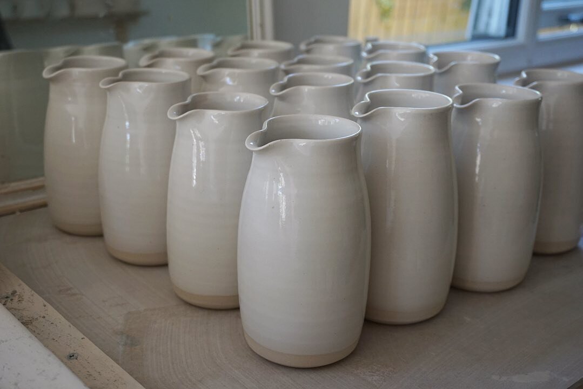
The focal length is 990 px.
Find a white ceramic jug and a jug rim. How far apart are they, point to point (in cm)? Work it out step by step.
White ceramic jug: at (303, 240), depth ~ 77.4 cm
Jug rim: at (304, 122), depth ~ 82.7 cm
Difference in the image plane ~ 9.7 cm
Depth difference = 82.7 - 77.4 = 5.3 cm
Distance = sqrt(difference in the image plane**2 + depth difference**2) = sqrt(9.7**2 + 5.3**2) = 11.1 cm
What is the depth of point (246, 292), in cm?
81.5
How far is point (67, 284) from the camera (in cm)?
94.4
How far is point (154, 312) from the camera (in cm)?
89.3
